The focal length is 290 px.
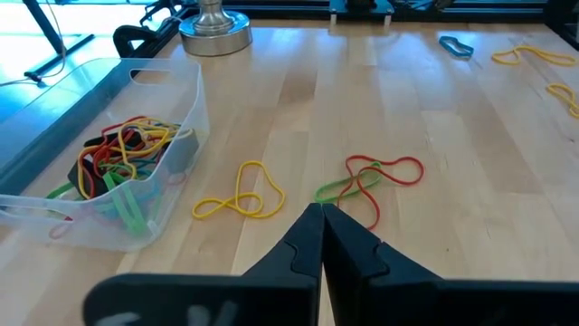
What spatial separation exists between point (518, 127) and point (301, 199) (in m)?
0.28

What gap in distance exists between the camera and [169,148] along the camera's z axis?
0.856ft

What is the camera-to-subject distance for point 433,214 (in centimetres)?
26.3

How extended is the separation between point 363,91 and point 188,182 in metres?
0.26

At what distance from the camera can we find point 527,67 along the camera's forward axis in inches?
17.37

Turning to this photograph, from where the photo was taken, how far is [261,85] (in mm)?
424

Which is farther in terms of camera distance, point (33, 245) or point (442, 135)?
point (442, 135)

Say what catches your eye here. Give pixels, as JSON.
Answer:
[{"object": "yellow band", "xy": [241, 196]}]

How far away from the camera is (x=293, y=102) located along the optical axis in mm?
391

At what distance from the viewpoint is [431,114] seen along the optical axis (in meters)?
0.37

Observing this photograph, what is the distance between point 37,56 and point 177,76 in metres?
2.93

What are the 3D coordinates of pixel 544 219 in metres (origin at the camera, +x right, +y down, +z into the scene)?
(0.223, 0.047, 0.257)

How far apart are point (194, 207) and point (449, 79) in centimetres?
39.0

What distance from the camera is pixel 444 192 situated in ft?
0.92

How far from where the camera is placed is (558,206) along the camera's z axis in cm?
26.7

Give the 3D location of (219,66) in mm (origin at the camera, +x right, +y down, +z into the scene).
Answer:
(-116, -160, 467)

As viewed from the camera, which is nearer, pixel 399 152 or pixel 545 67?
pixel 399 152

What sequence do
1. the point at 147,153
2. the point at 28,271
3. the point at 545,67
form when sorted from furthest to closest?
1. the point at 545,67
2. the point at 147,153
3. the point at 28,271
